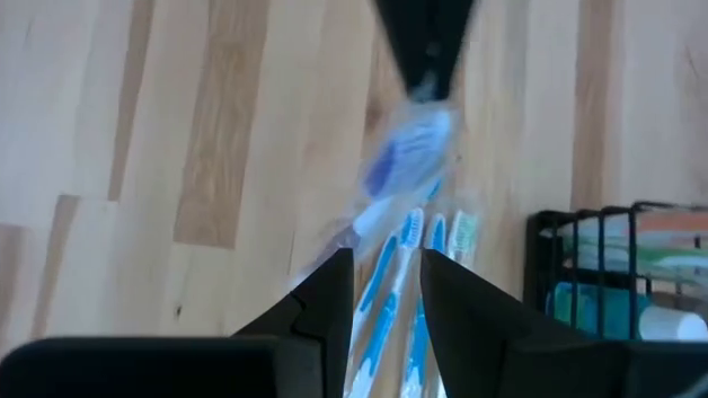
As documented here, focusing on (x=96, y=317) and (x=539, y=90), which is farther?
(x=539, y=90)

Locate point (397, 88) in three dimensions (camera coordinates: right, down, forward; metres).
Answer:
(0.035, -0.090, 0.298)

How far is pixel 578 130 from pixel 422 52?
29.0cm

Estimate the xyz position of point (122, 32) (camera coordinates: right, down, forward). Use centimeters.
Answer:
(-18.3, -13.2, 28.7)

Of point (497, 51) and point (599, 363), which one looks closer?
point (599, 363)

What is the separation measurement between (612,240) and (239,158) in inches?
10.00

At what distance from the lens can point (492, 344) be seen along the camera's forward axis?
0.06m

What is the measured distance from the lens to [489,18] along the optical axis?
0.31 metres

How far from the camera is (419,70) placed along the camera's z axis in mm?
78

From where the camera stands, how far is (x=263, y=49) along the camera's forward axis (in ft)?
0.96

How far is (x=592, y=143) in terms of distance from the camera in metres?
0.31

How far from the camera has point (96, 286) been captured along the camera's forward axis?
26.4cm

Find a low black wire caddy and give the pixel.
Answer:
(607, 262)

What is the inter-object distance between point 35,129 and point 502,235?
0.37 metres

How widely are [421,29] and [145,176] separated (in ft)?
0.87

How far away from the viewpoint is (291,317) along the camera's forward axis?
6.5cm

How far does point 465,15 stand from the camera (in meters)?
0.07

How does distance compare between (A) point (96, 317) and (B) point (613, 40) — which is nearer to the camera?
(A) point (96, 317)
